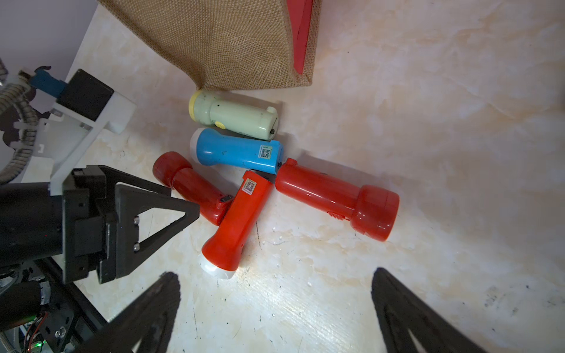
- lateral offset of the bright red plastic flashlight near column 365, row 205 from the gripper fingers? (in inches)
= 3 right
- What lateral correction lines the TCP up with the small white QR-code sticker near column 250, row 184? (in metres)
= 0.03 left
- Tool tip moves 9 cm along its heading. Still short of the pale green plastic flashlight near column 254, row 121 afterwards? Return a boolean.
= True
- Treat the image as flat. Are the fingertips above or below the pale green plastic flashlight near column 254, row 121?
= Below
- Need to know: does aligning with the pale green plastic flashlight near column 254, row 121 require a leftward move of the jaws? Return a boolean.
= True
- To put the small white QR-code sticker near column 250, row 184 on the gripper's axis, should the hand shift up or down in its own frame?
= down
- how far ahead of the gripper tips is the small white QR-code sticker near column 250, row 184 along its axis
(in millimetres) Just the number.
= 142
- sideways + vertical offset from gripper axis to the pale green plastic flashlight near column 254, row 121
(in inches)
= 1 left, 1 up
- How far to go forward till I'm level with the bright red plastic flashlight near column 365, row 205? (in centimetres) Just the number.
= 9
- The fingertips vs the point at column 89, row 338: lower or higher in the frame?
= Higher
